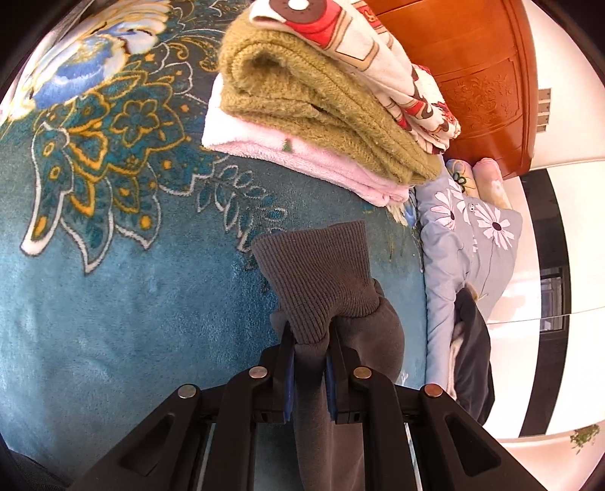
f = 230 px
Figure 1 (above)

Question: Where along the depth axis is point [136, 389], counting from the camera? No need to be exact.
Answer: 9cm.

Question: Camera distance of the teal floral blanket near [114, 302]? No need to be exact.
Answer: 10cm.

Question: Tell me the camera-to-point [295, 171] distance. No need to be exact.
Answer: 22cm.

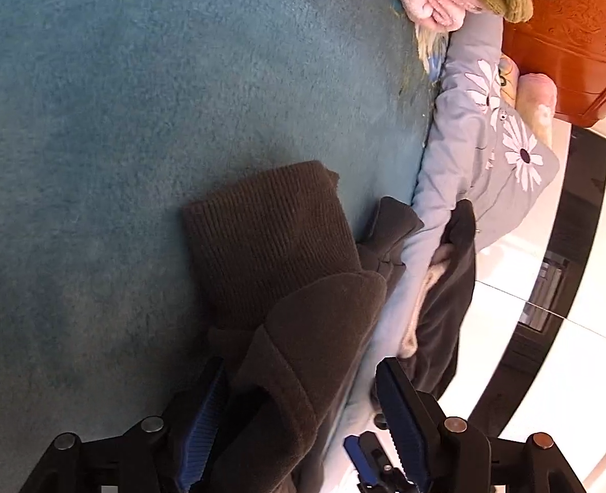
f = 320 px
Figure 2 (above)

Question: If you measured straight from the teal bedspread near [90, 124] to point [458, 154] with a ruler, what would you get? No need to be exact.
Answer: 45cm.

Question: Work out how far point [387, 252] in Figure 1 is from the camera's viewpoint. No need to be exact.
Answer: 34cm.

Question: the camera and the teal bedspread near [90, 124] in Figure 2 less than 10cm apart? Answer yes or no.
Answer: Yes.

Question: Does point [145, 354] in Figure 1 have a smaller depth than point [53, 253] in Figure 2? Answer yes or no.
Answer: No.

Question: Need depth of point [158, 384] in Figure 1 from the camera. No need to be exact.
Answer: 11cm.

